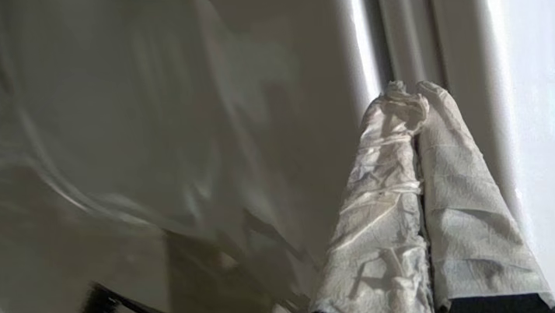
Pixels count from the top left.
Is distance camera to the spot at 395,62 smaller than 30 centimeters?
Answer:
Yes.
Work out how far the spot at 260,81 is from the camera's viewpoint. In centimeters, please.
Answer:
Close to 18.2 centimeters.
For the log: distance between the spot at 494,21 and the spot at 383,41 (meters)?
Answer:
approx 0.032 meters
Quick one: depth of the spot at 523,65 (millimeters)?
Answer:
Maybe 142 millimeters.
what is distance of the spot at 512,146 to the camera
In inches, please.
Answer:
Close to 5.6 inches.
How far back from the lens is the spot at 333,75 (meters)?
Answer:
Its depth is about 0.154 meters.
